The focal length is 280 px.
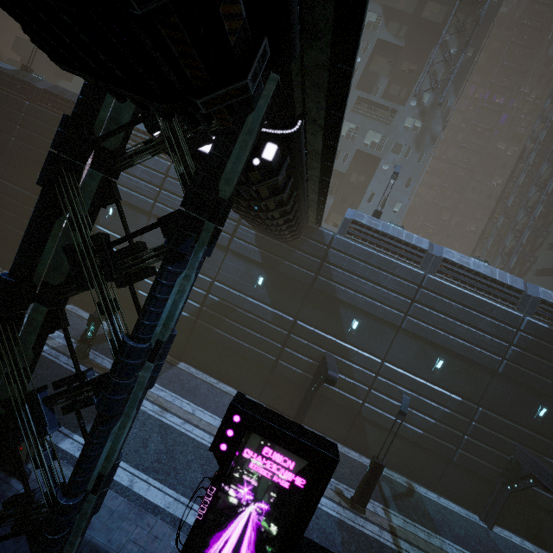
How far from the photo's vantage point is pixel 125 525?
8.13 metres

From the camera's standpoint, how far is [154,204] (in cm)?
1905

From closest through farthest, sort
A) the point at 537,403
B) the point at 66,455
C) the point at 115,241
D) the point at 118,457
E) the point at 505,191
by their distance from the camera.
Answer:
the point at 115,241 < the point at 118,457 < the point at 66,455 < the point at 537,403 < the point at 505,191

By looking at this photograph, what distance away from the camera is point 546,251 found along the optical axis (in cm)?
2947

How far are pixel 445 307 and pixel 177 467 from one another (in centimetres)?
1617

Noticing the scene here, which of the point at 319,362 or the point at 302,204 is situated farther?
the point at 319,362

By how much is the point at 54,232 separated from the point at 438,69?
39.5 m

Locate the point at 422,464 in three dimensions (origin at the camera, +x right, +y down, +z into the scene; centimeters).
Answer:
(895, 1155, 1700)

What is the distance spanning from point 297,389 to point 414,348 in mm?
7723

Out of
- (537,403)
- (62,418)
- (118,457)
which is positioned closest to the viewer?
(118,457)

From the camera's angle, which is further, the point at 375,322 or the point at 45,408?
the point at 375,322

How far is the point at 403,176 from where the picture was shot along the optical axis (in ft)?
100

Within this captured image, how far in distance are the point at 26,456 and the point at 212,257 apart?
12613mm

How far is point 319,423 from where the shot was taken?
58.3 ft

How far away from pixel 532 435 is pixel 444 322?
26.4 ft

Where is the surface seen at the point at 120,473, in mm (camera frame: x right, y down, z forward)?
(-5385, 6817, 9547)

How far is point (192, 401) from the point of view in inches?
596

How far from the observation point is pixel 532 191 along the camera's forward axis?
3250 cm

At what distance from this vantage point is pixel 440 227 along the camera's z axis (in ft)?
171

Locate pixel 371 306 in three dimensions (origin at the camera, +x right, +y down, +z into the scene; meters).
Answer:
(5.91, 1.85, 17.12)

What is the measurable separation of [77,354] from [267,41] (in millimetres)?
16486

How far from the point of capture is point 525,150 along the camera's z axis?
38.1 metres
